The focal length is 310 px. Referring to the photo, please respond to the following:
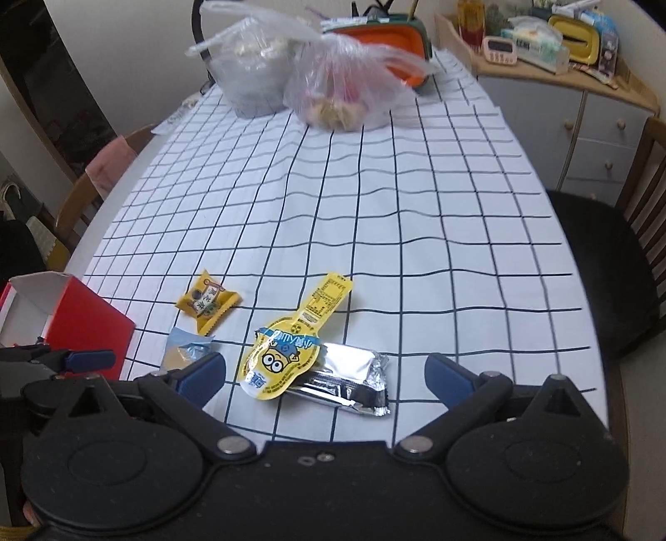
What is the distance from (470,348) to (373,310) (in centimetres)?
9.0

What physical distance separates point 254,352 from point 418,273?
0.159 m

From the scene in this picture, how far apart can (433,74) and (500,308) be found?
1.736ft

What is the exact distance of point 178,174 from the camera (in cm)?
49.1

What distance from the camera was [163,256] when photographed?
1.227 ft

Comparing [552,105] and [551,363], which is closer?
[551,363]

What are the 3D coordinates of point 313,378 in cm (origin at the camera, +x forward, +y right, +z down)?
(22.3, -1.0, 7.0)

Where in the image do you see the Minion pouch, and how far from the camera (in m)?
(283, 357), 0.227 m

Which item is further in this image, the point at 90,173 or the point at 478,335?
the point at 90,173

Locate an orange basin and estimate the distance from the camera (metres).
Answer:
(383,37), 0.373 metres

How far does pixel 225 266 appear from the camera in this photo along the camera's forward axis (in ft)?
1.096

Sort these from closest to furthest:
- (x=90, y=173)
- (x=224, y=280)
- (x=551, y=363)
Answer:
(x=551, y=363) → (x=224, y=280) → (x=90, y=173)

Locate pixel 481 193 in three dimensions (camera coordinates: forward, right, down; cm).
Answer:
(31.1, 17.5, -10.1)

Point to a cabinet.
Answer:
(583,104)

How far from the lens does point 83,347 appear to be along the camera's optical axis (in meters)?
0.239

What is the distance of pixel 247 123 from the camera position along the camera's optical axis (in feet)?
1.750

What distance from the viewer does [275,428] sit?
8.95 inches

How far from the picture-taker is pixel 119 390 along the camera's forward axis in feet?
0.239

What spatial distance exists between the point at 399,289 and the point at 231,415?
185 mm

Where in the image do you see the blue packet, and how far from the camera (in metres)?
(187,349), 0.265 metres

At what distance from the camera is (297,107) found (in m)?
0.470
